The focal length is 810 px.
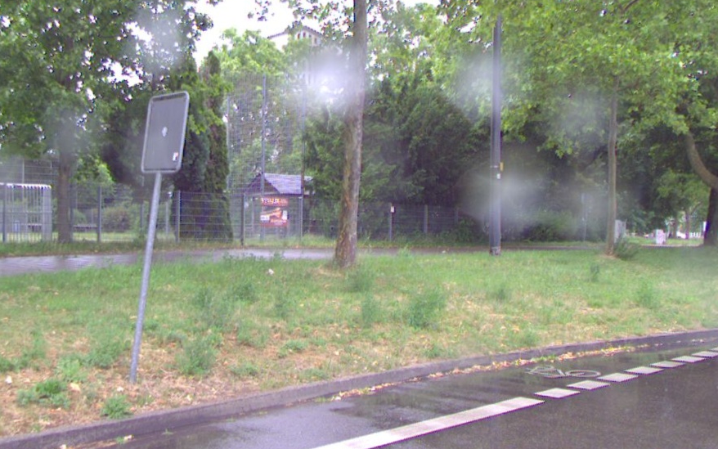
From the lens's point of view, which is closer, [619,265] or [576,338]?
[576,338]

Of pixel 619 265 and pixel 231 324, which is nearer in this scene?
pixel 231 324

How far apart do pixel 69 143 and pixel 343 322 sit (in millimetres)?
10950

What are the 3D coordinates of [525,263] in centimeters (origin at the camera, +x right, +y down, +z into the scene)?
(376, 88, 1972)

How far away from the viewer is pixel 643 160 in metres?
54.1

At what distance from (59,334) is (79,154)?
1419 centimetres

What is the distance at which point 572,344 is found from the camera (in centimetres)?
1119

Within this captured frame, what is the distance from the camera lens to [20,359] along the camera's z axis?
667cm

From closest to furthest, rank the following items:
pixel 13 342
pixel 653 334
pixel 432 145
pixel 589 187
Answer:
pixel 13 342, pixel 653 334, pixel 432 145, pixel 589 187

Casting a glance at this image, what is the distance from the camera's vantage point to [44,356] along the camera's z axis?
6.93 meters

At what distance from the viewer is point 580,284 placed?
16.6 metres

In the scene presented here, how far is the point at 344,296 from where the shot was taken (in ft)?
38.6

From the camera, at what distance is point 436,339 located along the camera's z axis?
32.9ft

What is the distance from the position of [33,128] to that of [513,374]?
1336cm

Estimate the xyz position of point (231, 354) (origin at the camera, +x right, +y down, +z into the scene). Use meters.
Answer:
(-1.30, 1.28, 8.18)

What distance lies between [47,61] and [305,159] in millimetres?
12479

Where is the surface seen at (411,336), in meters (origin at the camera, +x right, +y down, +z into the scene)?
(0.61, 1.32, 10.12)

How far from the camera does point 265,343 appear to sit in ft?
28.4

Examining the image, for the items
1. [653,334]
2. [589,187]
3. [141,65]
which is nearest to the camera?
[653,334]

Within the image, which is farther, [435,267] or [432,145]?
[432,145]

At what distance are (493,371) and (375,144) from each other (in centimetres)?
2037

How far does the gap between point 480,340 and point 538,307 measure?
311cm

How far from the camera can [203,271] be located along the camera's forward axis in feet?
42.7
